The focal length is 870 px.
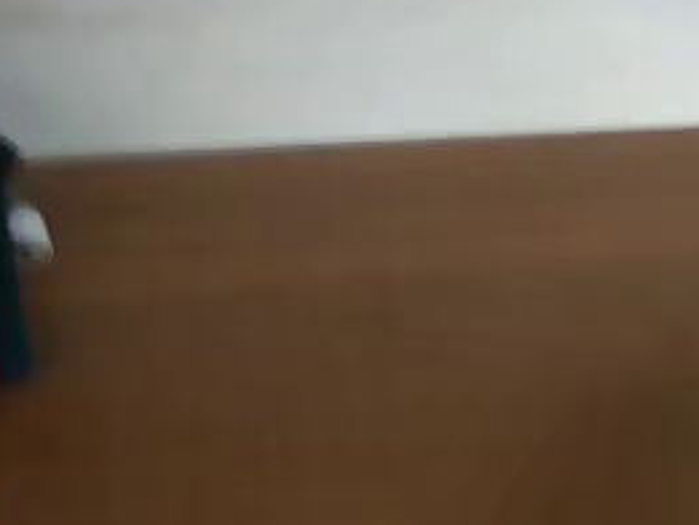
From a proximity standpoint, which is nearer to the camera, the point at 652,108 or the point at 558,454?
the point at 558,454

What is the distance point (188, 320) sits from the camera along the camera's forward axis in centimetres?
57.1

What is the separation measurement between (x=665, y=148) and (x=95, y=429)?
1.620 feet

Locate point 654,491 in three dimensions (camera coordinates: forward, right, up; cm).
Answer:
(49.1, 17.3, -12.9)

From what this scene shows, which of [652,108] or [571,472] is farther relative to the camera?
[652,108]

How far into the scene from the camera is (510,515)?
0.481 m

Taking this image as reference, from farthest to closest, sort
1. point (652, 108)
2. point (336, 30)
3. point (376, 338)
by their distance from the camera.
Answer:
point (652, 108), point (336, 30), point (376, 338)

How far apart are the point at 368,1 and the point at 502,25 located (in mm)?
105

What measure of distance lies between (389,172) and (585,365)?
0.220 metres

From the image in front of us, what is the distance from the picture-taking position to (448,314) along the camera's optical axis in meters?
0.580

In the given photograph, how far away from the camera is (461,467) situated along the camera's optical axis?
50.0cm

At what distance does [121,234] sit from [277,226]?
108 mm

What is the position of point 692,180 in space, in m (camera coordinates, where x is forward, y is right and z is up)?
(0.685, 0.278, 0.066)

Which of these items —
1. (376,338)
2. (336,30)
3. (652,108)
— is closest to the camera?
(376,338)

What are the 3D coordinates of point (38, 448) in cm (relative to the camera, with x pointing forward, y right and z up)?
(50.3, -17.1, -10.2)

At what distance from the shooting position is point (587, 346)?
1.846ft

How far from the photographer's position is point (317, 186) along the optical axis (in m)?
0.665

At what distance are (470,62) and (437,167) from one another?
0.086m

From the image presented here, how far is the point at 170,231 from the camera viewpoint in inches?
24.62

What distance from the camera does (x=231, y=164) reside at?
2.230 feet

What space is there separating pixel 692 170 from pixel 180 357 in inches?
16.97

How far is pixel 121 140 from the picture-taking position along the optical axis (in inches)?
26.61
